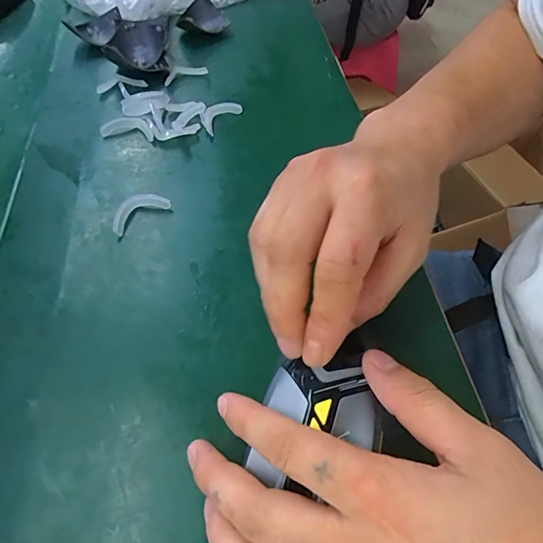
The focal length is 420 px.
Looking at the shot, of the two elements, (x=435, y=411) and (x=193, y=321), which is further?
(x=193, y=321)

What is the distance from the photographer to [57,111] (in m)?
0.392

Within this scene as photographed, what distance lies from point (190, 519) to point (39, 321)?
154mm

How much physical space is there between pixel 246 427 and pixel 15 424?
134 millimetres

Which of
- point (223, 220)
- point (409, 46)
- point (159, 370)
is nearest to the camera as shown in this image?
point (159, 370)

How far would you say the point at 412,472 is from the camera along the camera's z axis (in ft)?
0.547

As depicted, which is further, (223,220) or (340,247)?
(223,220)

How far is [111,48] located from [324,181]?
0.302m

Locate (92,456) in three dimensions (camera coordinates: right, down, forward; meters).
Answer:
(-0.095, 0.098, 0.224)

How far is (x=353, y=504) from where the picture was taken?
164 mm

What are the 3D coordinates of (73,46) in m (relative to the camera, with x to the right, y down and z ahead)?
(-0.205, -0.233, 0.436)

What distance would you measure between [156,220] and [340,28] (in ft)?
2.444

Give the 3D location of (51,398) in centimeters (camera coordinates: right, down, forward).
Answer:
(-12.5, 7.2, 24.0)

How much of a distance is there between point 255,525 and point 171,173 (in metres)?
0.268

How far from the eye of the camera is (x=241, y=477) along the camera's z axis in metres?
0.194

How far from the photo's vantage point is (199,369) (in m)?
0.253

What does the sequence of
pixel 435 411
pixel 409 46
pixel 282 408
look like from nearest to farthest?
pixel 435 411, pixel 282 408, pixel 409 46

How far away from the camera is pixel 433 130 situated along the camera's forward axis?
25.9 centimetres

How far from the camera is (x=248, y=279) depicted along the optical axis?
28.6 centimetres

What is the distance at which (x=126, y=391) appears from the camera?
245 mm

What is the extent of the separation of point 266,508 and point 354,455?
0.043m

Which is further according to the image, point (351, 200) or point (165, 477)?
point (165, 477)

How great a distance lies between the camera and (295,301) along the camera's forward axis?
0.205m
